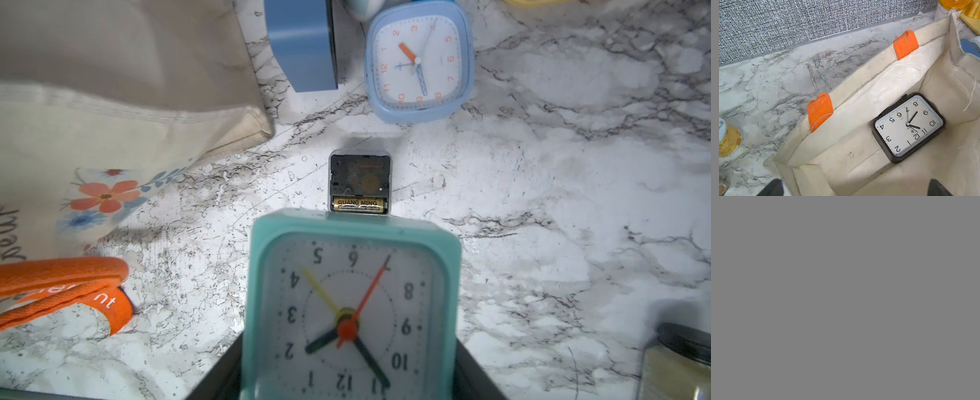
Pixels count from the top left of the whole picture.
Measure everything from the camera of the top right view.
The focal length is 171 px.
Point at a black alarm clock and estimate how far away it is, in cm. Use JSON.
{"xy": [909, 128], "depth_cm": 40.4}
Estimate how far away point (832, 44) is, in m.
0.573
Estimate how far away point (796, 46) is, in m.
0.588
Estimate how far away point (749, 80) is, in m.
0.533
